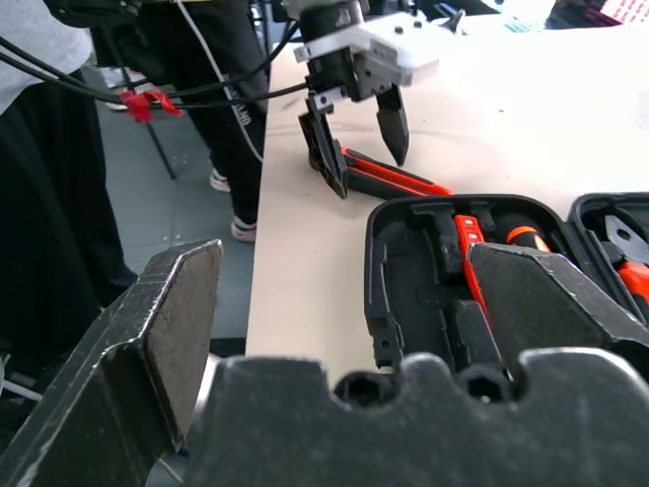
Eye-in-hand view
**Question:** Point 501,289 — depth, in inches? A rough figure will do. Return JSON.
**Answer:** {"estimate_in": 3}

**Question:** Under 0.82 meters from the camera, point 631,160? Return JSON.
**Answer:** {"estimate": true}

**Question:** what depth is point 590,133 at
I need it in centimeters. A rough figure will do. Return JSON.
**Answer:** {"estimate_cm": 39}

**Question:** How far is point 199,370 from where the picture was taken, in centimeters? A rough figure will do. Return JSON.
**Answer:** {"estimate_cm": 8}

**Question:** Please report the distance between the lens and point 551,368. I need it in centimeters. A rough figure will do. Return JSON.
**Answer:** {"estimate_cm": 5}

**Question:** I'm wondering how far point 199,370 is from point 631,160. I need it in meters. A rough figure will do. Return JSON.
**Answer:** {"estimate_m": 0.43}

